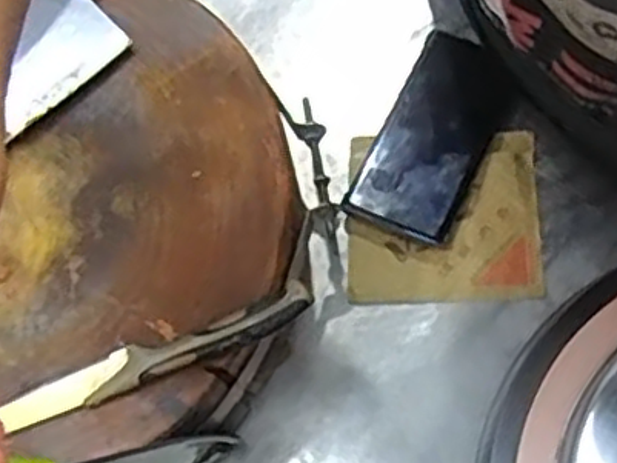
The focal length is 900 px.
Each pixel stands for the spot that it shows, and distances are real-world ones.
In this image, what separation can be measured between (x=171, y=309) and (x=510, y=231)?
0.761 ft

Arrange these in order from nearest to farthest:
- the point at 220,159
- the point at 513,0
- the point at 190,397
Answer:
the point at 513,0
the point at 190,397
the point at 220,159

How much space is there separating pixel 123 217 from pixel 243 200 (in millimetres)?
71

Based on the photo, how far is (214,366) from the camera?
19.49 inches

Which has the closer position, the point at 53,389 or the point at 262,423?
the point at 53,389

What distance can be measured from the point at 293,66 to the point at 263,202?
0.668ft

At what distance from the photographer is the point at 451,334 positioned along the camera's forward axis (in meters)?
0.575

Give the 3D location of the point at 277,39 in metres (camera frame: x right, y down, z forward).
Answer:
(-0.022, -0.145, 0.696)

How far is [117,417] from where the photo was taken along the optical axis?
1.602 feet

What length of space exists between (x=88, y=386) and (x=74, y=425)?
2.1 cm

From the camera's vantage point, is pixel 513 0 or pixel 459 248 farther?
pixel 459 248

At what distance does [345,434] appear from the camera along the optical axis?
55.4cm

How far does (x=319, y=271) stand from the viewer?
1.991 ft

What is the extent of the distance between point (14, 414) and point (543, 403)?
0.277 m

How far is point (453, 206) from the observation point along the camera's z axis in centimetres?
60.4

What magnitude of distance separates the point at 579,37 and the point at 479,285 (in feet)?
0.796

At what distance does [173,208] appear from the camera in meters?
0.538

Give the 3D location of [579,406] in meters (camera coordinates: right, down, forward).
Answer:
(0.136, 0.088, 0.438)

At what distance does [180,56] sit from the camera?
0.584 m

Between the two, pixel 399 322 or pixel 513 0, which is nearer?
pixel 513 0

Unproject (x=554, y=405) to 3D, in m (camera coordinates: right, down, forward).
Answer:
(0.126, 0.089, 0.447)

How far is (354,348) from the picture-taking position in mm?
578

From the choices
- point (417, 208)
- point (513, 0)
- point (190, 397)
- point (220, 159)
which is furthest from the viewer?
point (417, 208)
